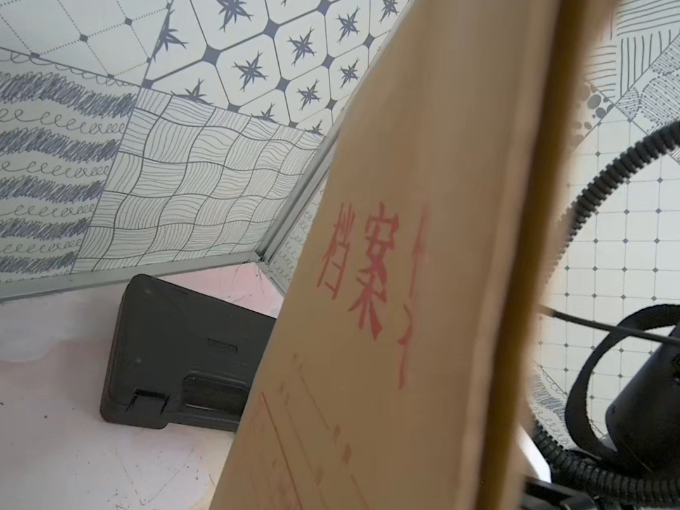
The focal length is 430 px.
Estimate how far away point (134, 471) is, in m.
0.47
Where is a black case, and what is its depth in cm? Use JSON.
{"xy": [190, 342], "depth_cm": 54.3}
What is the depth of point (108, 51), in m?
0.42
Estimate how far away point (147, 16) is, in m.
0.42
